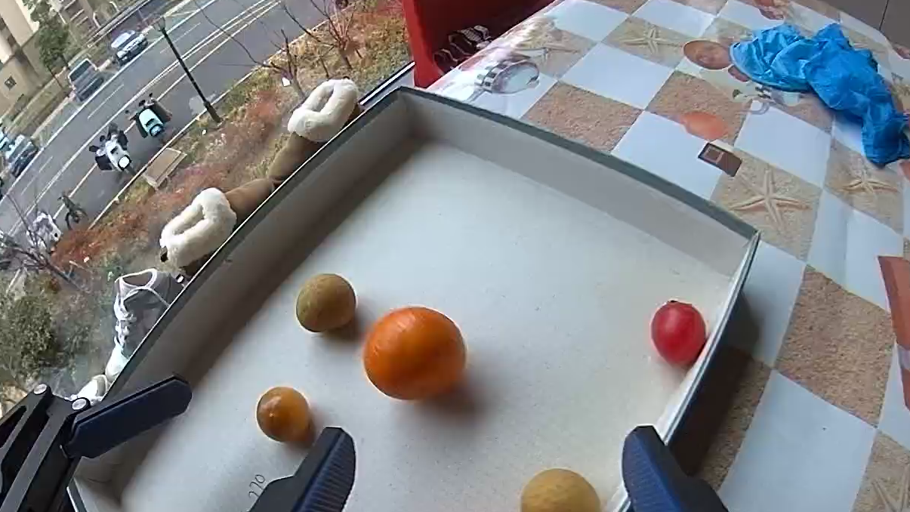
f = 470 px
[INFO] farther of the large orange and the tan fruit: The large orange.
[INFO] the large orange real width: 3.8 cm.
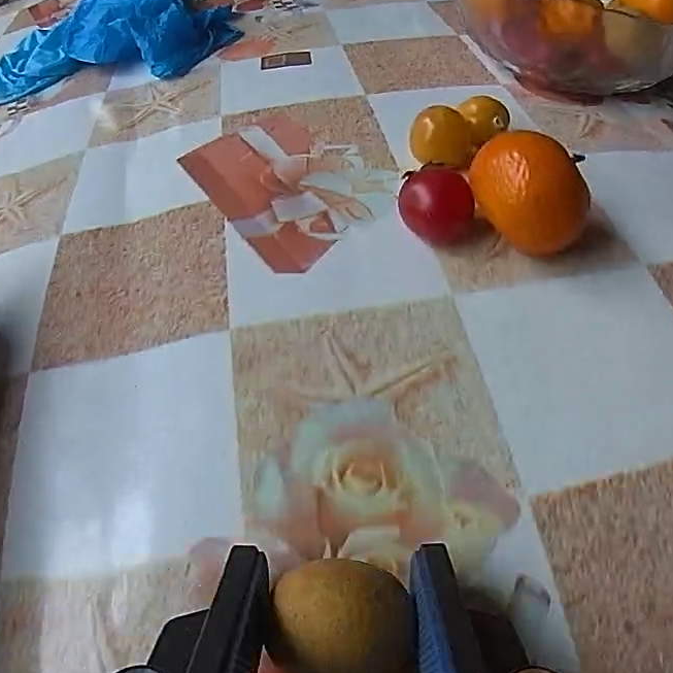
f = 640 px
[INFO] farther of the brownish-yellow round fruit and the red tomato: The red tomato.
[INFO] the red tomato real width: 2.3 cm.
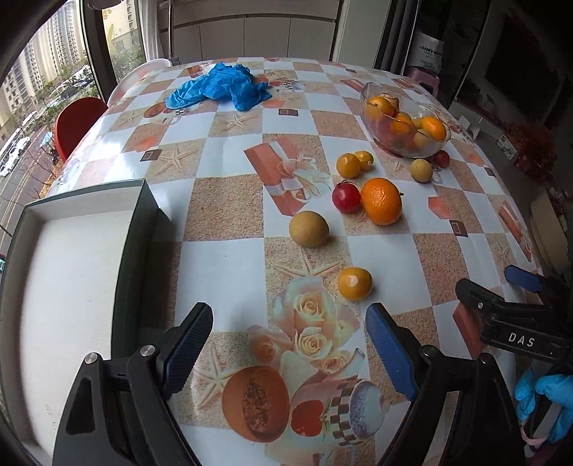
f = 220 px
[INFO] farther of the tan round fruit @ 309,228 and the red fruit @ 346,196: The red fruit.
[INFO] the tan round fruit @ 309,228 real width: 2.7 cm.
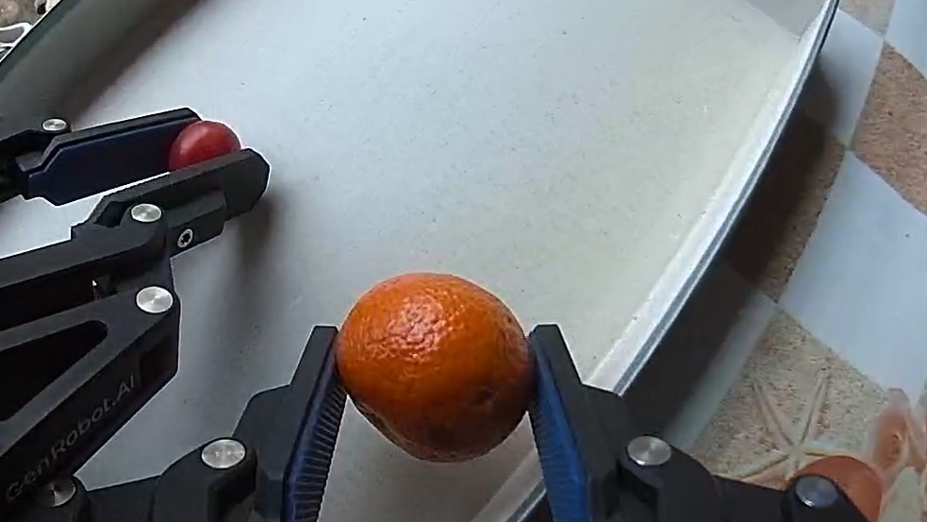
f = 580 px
[INFO] farther of the orange and the bench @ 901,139: The bench.
[INFO] the orange real width: 3.8 cm.
